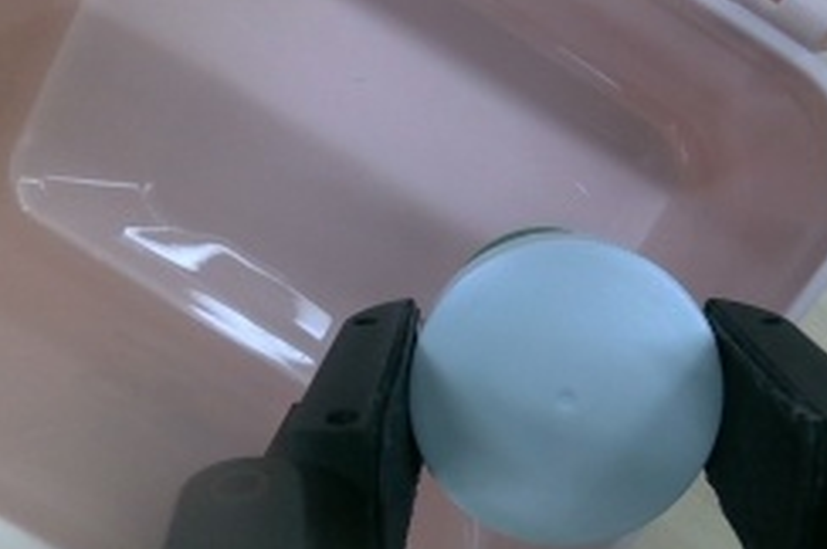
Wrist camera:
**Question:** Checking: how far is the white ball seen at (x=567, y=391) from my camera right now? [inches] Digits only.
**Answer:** 3.6

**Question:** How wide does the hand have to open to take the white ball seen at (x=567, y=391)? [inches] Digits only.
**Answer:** 1.5

